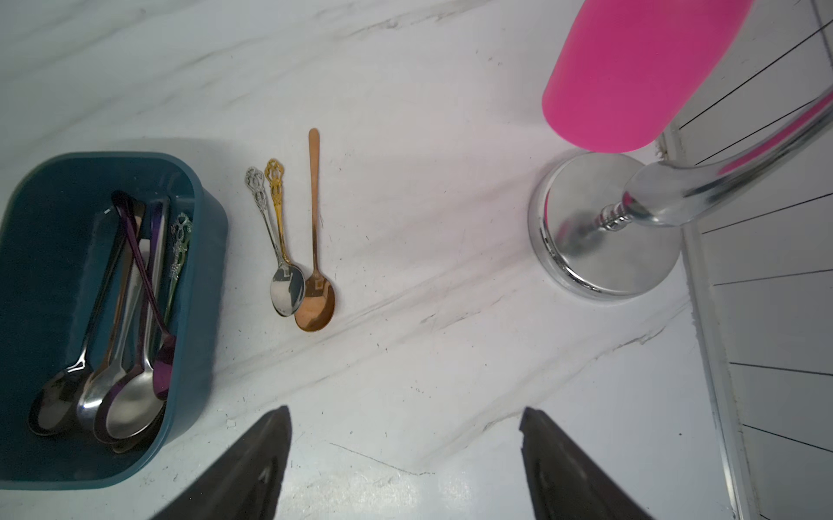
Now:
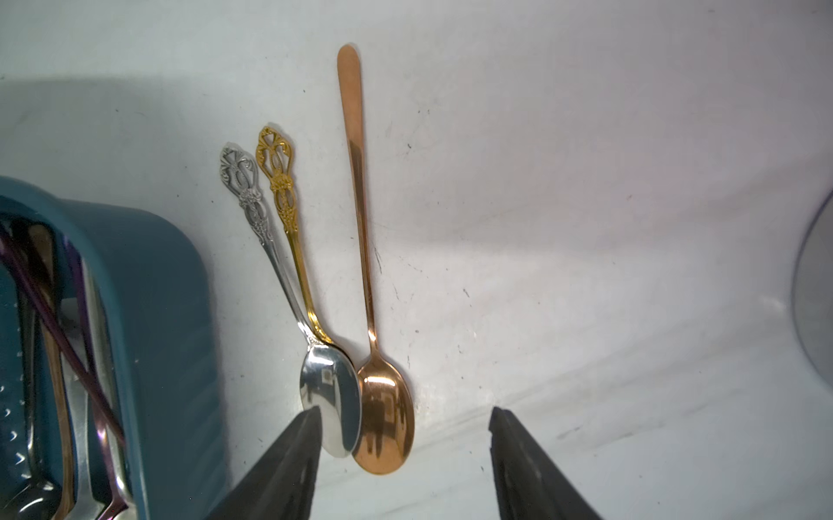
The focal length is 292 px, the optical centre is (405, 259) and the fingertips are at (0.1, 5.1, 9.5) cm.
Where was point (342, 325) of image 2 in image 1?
[299, 256]
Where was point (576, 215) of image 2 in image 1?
[421, 199]
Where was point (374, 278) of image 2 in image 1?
[318, 230]
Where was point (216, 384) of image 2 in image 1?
[220, 288]
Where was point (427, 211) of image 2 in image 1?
[347, 197]
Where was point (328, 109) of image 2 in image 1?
[302, 153]
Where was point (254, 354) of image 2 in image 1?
[245, 274]
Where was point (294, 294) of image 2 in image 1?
[274, 239]
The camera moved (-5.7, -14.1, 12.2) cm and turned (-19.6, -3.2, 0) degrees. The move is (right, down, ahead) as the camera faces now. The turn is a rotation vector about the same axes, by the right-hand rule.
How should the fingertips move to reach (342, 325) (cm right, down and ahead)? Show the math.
Same point in image 1: (299, 256)
Lens distortion: small
Corrected for the turn = (299, 256) rotated by (19.6, 3.2, 0) degrees = (311, 153)
Shift in y = 153 - 325 = -172 px
Pixels from centre = 153 - 259 = -106 px
Depth = (focal length × move down - pixels from centre × move ahead) / shift = (292 × (-14.1) - (-106) × 12.2) / (-172) = (-4117.2 - (-1293.2)) / (-172) = -2824 / (-172) = 16.4 cm
Right of the camera ≈ -3.5 cm
Down from the camera ≈ 3.5 cm
From the fingertips = (right, down, depth) - fingertips = (-3.5, 3.5, 16.4) - (0.1, 5.1, 9.5) = (-3.6, -1.6, 6.9) cm
Would closing now pinch that exact spot? no
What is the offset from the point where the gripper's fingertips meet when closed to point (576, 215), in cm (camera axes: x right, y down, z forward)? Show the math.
Same point in image 1: (421, 199)
Lens distortion: small
Corrected for the turn = (421, 199) rotated by (19.6, 3.2, 0) degrees = (441, 81)
Shift in x = 441 - 576 = -135 px
Pixels from centre = 441 - 405 = 36 px
Depth = (focal length × move right - pixels from centre × move ahead) / shift = (292 × (-5.7) - 36 × 12.2) / (-135) = (-1664.4 - 439.2) / (-135) = -2103.6 / (-135) = 15.6 cm
Right of the camera ≈ 9.2 cm
Down from the camera ≈ -2.2 cm
From the fingertips = (right, down, depth) - fingertips = (9.2, -2.2, 15.6) - (0.1, 5.1, 9.5) = (9.1, -7.3, 6.1) cm
Would closing now pinch that exact spot? no
